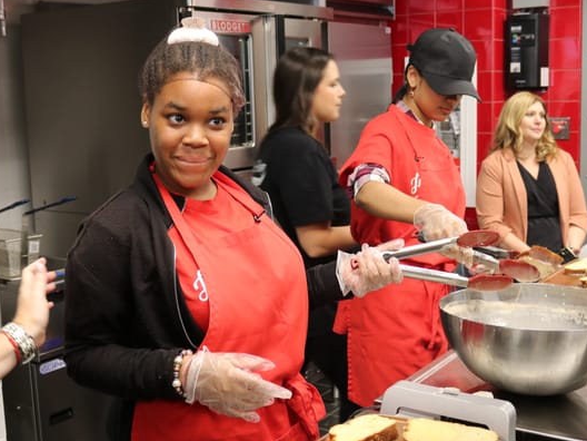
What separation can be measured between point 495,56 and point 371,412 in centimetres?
410

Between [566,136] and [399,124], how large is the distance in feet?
9.41

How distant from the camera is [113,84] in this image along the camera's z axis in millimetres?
3550

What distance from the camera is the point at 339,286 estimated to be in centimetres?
193

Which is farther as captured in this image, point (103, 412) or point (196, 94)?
point (103, 412)

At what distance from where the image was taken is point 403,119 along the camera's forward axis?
2.82m

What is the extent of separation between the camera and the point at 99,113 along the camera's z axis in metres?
3.61

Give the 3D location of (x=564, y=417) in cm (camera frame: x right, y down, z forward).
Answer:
(52, 38, 158)

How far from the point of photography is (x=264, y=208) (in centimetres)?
186

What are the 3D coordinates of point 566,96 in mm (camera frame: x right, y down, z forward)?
(1770, -805, 5303)

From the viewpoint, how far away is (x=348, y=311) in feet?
9.37

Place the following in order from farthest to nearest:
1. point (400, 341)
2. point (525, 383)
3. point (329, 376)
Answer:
point (329, 376) → point (400, 341) → point (525, 383)

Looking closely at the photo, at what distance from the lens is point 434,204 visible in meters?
2.52

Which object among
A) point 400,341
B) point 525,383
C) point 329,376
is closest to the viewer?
point 525,383

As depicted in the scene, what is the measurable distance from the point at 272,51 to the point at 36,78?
1125 millimetres

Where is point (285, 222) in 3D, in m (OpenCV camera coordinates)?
(-0.03, 0.01, 3.11)

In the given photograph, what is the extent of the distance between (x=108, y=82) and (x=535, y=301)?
7.69 feet

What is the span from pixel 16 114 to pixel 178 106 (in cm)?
247

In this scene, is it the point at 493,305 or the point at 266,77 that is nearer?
the point at 493,305

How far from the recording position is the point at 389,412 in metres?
1.54

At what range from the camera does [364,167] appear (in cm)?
270

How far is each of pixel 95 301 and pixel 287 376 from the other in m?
0.45

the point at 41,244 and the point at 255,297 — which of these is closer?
the point at 255,297
